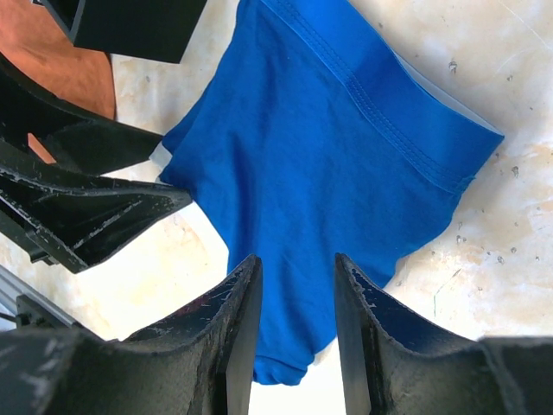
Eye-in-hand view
the spot at x=200, y=46 observed depth ... 27.2 cm
the spot at x=355, y=21 observed depth ... 18.4 cm
the spot at x=255, y=312 observed depth ... 12.2 cm
the spot at x=371, y=167 observed depth ... 19.4 cm
the spot at x=351, y=349 observed depth ... 9.2 cm
the spot at x=289, y=155 observed depth ... 22.8 cm
